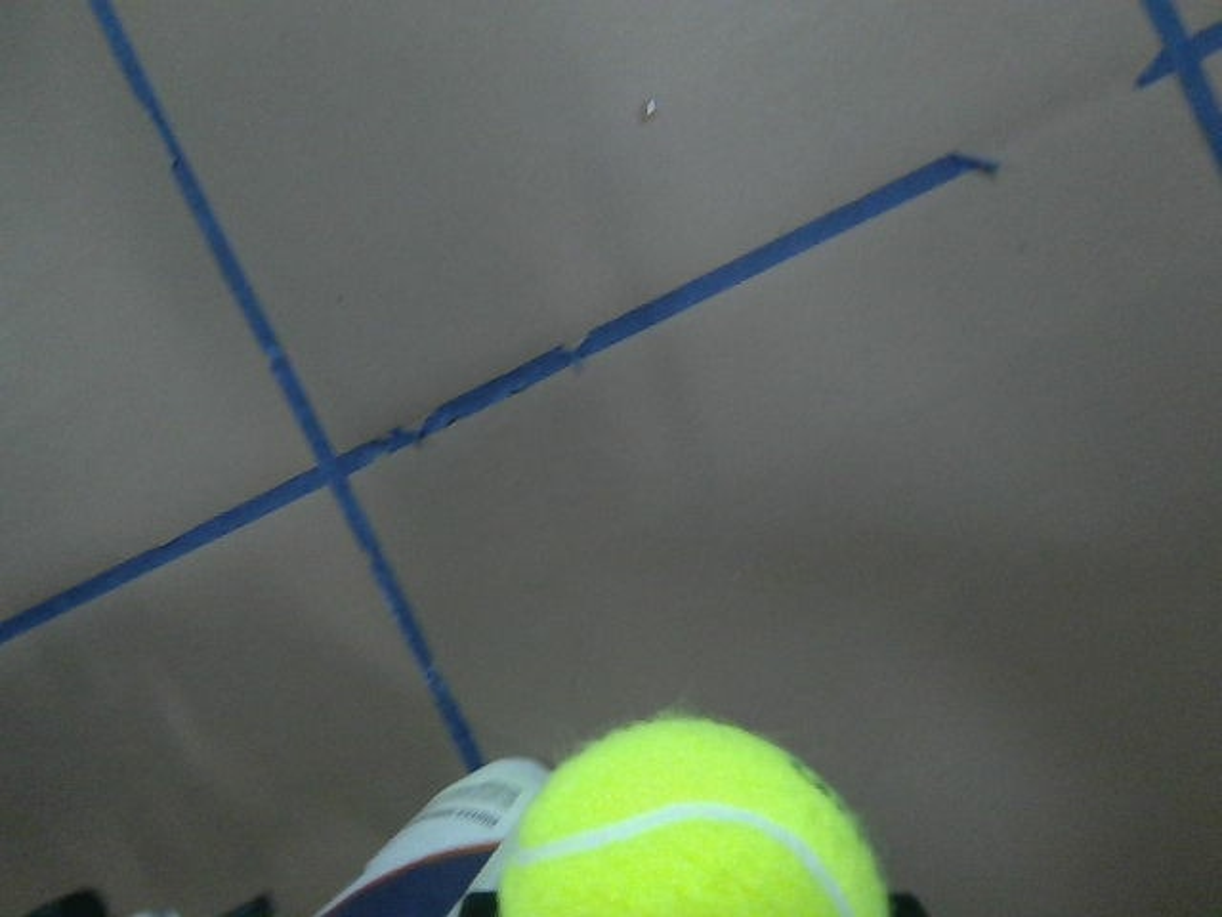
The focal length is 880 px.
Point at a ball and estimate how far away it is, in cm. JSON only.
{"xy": [680, 816], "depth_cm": 12.8}
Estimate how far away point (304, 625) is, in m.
0.425
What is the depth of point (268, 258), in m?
0.410
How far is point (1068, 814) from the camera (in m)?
0.373
